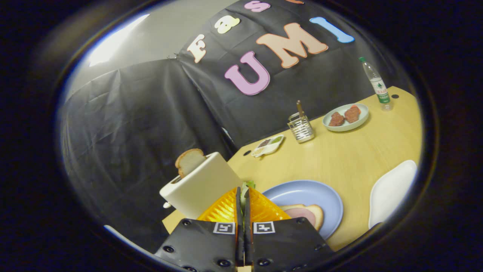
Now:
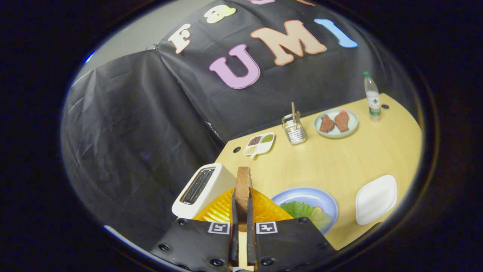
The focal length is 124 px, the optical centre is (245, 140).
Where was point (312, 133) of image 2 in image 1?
[321, 130]
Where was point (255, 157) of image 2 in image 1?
[261, 157]
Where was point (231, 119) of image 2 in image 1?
[246, 125]
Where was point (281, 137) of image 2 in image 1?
[290, 137]
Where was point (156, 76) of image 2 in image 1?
[176, 83]
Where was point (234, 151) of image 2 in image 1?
[244, 154]
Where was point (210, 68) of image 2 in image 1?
[225, 76]
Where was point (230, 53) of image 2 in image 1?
[241, 60]
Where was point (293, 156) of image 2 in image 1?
[299, 153]
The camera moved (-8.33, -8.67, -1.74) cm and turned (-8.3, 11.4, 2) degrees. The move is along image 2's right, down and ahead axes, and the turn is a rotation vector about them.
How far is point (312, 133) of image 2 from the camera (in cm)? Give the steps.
Same point in image 1: (321, 130)
Lens distortion: too large to triangulate
Estimated depth ≈ 50.7 cm
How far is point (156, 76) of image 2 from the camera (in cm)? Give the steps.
Same point in image 1: (176, 83)
Lens distortion: too large to triangulate
Estimated depth ≈ 67.6 cm
